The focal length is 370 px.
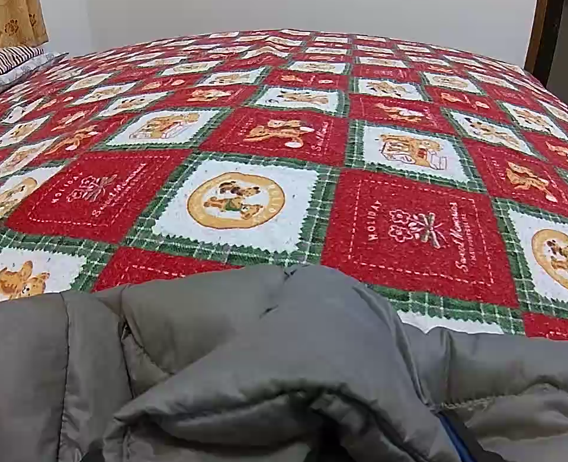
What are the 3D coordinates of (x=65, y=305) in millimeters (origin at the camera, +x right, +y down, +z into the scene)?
(-72, 21, 103)

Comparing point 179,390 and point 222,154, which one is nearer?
point 179,390

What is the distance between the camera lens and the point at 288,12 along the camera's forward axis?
1.637 meters

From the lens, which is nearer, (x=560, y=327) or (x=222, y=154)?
(x=560, y=327)

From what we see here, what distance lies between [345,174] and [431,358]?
135 millimetres

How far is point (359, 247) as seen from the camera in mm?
165

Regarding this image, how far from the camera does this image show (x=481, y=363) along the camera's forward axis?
0.097m

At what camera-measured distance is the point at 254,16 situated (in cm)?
166.8

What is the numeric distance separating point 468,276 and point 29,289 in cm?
20.8

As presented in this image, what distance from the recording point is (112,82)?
1.650 feet

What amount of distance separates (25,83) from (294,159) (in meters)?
1.072

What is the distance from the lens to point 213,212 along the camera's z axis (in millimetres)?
183

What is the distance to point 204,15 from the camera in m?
1.688

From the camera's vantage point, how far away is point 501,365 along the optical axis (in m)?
0.095

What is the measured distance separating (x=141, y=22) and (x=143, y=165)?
2044 millimetres

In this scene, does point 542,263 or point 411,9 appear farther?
point 411,9

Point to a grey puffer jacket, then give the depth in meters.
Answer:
[10, 379], 0.077 meters

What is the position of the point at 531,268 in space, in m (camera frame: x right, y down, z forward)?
(0.128, 0.013, 0.158)
